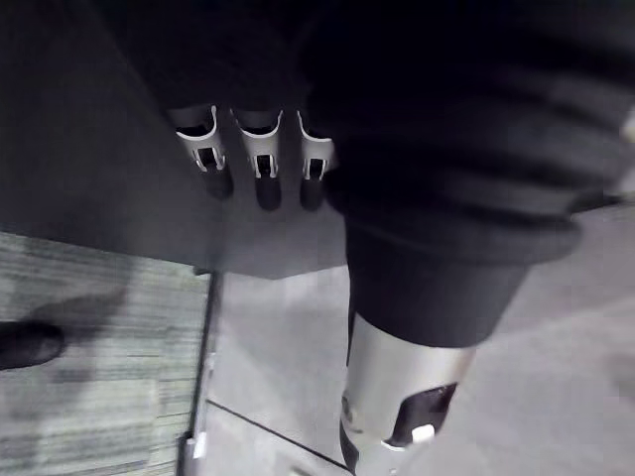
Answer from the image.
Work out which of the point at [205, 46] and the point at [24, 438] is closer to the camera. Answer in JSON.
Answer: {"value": "point at [205, 46]"}
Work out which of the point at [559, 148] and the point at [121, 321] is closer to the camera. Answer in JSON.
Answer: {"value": "point at [559, 148]"}
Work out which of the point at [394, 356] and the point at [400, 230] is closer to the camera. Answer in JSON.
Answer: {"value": "point at [400, 230]"}
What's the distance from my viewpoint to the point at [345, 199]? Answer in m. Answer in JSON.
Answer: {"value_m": 0.074}
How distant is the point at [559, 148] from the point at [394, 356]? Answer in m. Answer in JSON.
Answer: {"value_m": 0.067}
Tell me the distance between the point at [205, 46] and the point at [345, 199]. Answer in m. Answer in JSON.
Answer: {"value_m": 0.047}
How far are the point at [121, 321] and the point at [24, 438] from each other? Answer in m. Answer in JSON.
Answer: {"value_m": 0.236}
